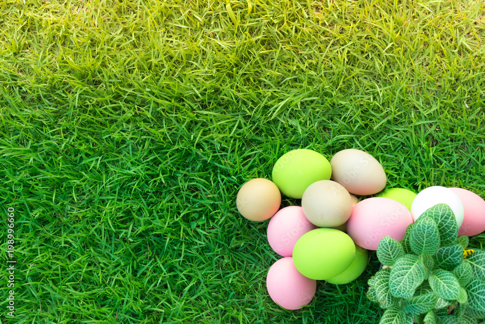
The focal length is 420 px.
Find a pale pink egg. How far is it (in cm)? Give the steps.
Position in the image: (378, 221)
Edges: (347, 230), (410, 212)
Span in pixels = √((410 − 347)² + (230 − 212)²) = 66 px
Physical span ≈ 5.9 cm
Depth = focal length × physical span / span in pixels = 420 × 5.9 / 66 = 37.5 cm
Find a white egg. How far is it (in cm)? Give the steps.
Position in the image: (435, 199)
Edges: (413, 200), (462, 204)
Span in pixels = √((462 − 413)² + (204 − 200)²) = 49 px
Physical span ≈ 4.4 cm
Depth = focal length × physical span / span in pixels = 420 × 4.4 / 49 = 37.7 cm
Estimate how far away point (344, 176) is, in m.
0.405
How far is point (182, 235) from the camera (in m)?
0.438
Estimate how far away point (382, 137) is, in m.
0.447
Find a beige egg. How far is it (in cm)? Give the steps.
Position in the image: (358, 172)
Edges: (331, 158), (384, 186)
Span in pixels = √((384 − 331)² + (186 − 158)²) = 60 px
Physical span ≈ 5.7 cm
Depth = focal length × physical span / span in pixels = 420 × 5.7 / 60 = 39.9 cm
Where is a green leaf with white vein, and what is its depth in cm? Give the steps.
Position in the image: (406, 276)
Edges: (397, 297), (414, 255)
Span in pixels = √((414 − 397)² + (297 − 255)²) = 45 px
Physical span ≈ 3.6 cm
Depth = focal length × physical span / span in pixels = 420 × 3.6 / 45 = 33.6 cm
